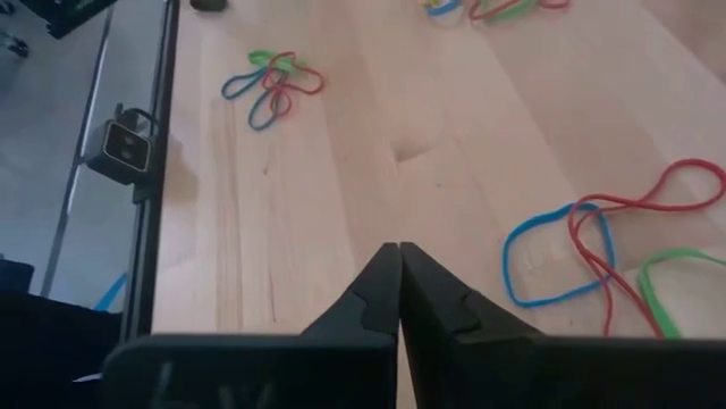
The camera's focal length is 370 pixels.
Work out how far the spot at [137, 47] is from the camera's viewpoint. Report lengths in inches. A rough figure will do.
I'd say 96 in.
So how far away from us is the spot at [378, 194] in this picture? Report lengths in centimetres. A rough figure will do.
It's roughly 26 cm from the lens.
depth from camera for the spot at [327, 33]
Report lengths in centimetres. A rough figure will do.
I'd say 36 cm.
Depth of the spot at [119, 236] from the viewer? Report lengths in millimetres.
Looks like 1713 mm.
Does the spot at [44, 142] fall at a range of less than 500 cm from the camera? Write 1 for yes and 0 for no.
1
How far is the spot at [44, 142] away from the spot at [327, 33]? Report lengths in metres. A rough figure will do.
Somewhere around 2.94 m.
